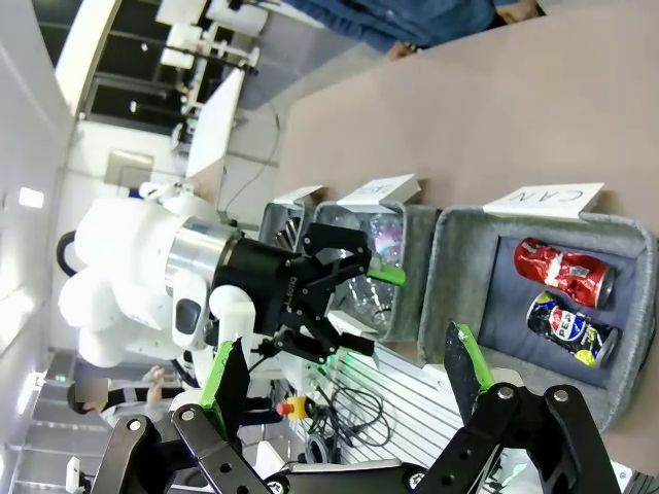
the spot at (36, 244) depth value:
12.3 feet.
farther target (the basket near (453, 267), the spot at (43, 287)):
The spot at (43, 287).
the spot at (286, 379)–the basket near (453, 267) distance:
2.4 feet.
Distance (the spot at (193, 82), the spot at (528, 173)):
18.3 feet.
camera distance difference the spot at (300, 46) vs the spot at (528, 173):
10.0 feet.
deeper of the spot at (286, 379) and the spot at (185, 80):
The spot at (185, 80).
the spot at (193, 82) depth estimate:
16.2 feet.
